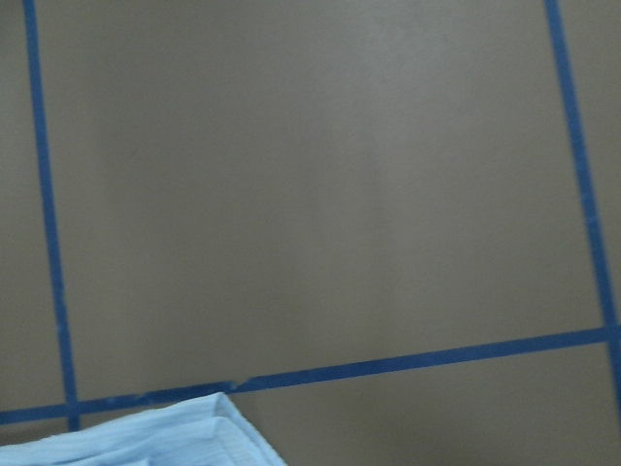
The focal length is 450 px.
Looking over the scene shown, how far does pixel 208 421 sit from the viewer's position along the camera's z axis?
1.046 ft

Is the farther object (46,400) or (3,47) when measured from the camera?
(3,47)

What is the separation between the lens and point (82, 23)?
1.171ft

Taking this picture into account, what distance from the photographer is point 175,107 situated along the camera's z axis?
1.133 ft

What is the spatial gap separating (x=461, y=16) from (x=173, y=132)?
23.3 cm

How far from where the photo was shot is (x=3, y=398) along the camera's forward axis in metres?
0.337

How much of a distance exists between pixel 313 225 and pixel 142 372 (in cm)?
16.6

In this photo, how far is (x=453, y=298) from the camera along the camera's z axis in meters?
0.316

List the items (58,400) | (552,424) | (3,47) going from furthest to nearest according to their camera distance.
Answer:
(3,47) → (58,400) → (552,424)

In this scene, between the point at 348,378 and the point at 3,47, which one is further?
the point at 3,47

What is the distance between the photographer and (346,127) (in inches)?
13.08

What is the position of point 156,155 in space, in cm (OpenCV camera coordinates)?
(-11.8, -5.8, 34.3)

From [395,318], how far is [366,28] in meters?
0.216

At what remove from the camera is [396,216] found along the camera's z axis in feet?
1.059

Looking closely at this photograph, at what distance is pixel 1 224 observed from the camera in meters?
0.349

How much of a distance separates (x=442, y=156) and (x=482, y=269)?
8.5cm

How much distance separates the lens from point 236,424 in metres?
0.318

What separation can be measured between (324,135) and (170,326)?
0.182 m

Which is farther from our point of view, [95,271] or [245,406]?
[95,271]

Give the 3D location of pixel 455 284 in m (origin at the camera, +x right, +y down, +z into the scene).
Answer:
(0.101, 0.038, 0.316)

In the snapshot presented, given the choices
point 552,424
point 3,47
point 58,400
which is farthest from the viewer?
point 3,47

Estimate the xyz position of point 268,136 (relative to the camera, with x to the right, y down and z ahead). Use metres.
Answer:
(-0.033, -0.072, 0.337)

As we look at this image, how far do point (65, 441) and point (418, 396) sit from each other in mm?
256
